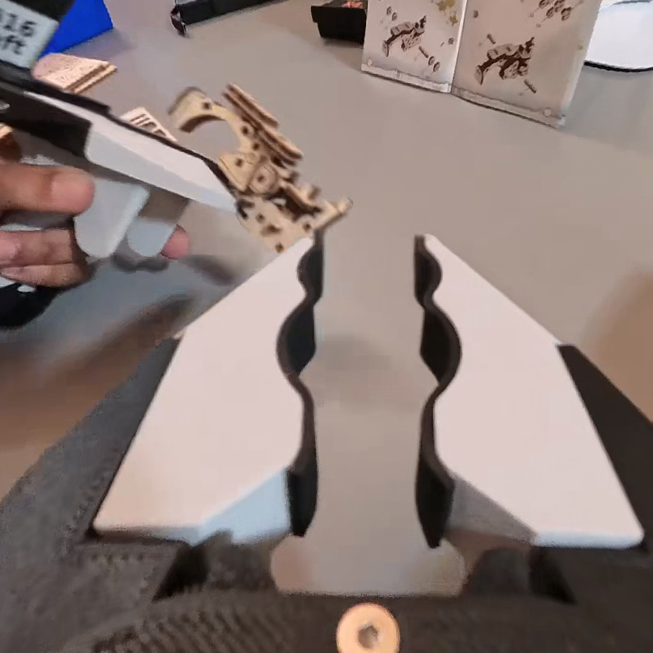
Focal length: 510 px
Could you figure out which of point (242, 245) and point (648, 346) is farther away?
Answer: Point (242, 245)
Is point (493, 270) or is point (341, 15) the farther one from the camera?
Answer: Point (341, 15)
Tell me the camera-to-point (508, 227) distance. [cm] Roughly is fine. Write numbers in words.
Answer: Twenty-seven centimetres
